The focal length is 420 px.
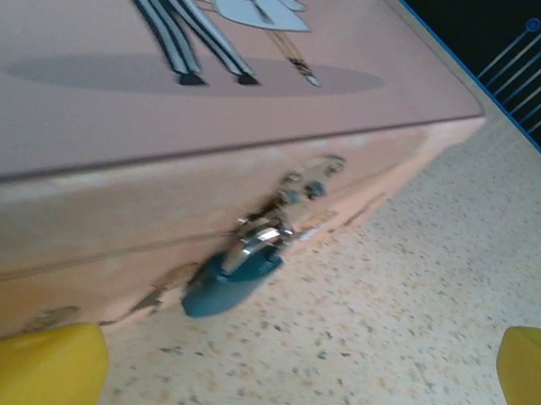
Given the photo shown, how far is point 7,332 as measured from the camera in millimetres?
85

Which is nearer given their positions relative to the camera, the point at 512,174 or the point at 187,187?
the point at 187,187

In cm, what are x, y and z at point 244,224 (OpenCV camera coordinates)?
(-0.7, 0.6, 10.8)

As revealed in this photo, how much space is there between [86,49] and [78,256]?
36mm

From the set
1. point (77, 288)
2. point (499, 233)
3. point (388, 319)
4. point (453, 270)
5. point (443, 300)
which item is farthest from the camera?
point (499, 233)

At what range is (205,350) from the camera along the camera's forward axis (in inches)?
5.56

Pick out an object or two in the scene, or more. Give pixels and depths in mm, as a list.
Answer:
- teal-blue padlock (233, 279): 119 mm
- pink tin (115, 100): 67 mm

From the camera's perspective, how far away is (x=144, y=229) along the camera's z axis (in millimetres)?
79

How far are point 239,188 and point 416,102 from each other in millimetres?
75

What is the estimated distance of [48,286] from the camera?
7.8 cm

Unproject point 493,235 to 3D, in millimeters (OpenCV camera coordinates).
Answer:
(166, 25, 299)

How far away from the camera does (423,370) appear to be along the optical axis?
184mm

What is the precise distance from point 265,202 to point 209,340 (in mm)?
66

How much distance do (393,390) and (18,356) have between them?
142 millimetres

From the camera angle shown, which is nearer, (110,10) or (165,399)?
(110,10)

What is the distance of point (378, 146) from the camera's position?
0.113 m

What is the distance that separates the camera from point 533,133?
56.1 centimetres

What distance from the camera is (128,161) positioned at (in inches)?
2.43
